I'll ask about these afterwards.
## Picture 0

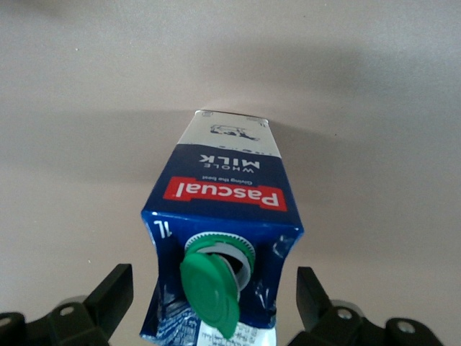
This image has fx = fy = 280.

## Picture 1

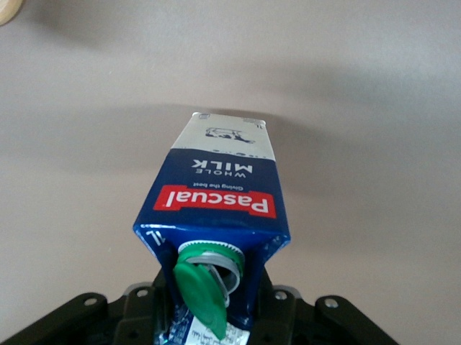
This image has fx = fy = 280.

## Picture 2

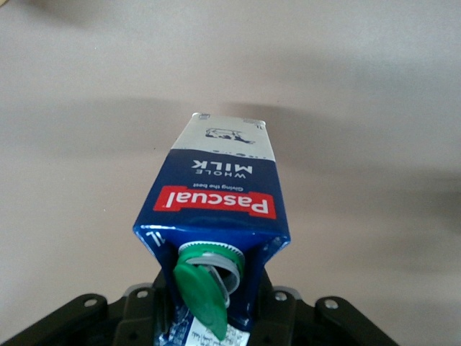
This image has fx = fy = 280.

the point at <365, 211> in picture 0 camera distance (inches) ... 13.2
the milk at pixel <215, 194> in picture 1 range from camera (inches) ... 5.4
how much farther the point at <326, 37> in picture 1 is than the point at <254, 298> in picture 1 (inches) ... 7.4
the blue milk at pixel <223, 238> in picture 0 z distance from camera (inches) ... 4.5
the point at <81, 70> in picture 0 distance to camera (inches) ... 10.6
